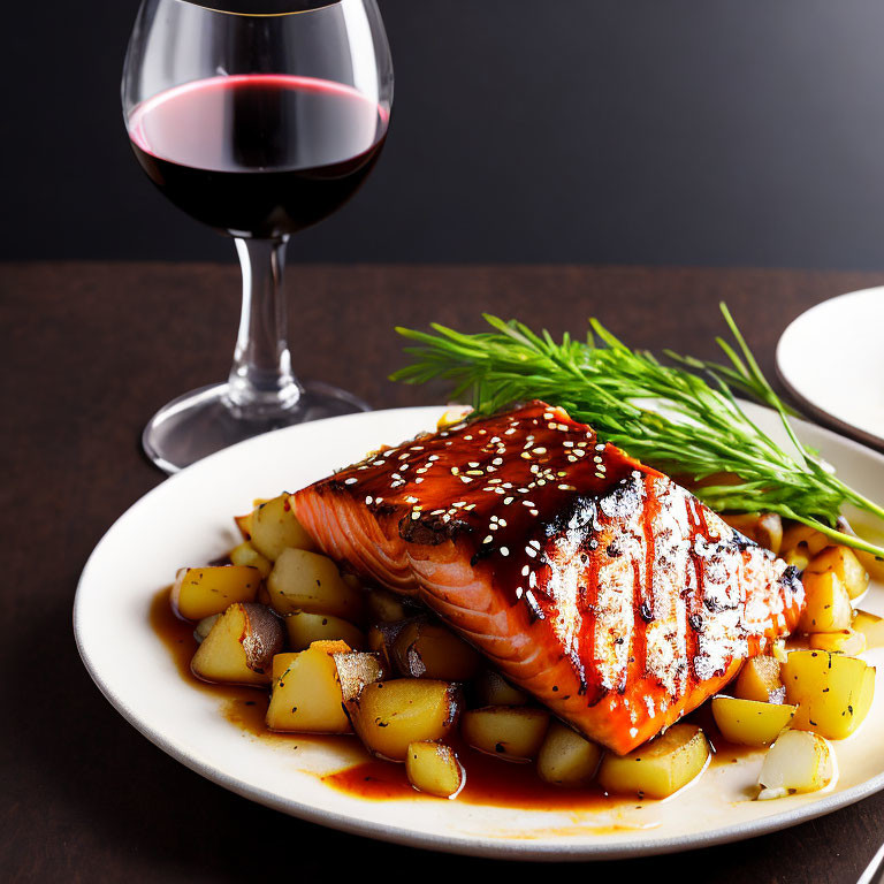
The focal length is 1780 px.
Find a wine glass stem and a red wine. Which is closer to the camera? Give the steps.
Wine glass stem: pixel (261, 334), depth: about 64.5 cm
Red wine: pixel (258, 150), depth: about 58.2 cm
Compare the depths: 58.2 < 64.5
Closer to the camera: red wine
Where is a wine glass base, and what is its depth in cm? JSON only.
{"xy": [222, 427], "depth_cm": 63.2}
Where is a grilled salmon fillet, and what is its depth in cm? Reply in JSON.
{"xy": [562, 564], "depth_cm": 46.8}
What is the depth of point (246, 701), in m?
0.47
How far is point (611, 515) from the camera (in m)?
0.48
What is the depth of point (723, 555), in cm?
49.2
